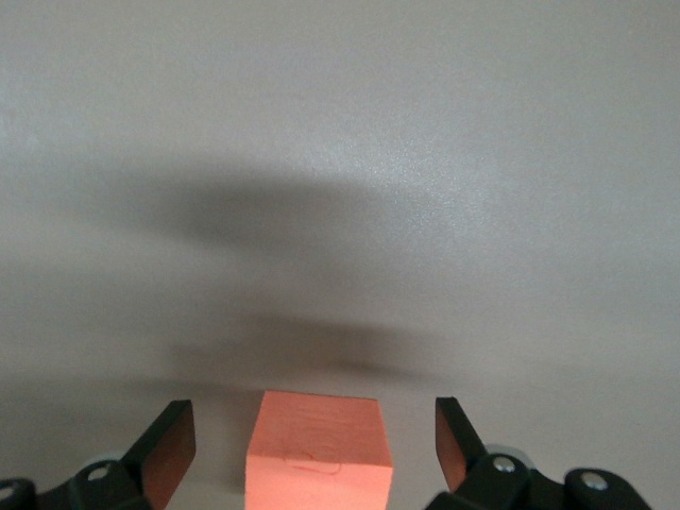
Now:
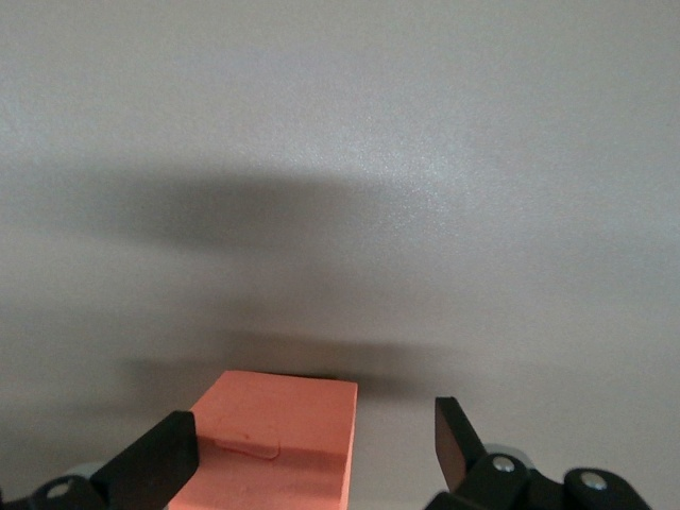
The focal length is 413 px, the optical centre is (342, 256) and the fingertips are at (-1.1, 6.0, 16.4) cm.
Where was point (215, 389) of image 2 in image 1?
[266, 412]
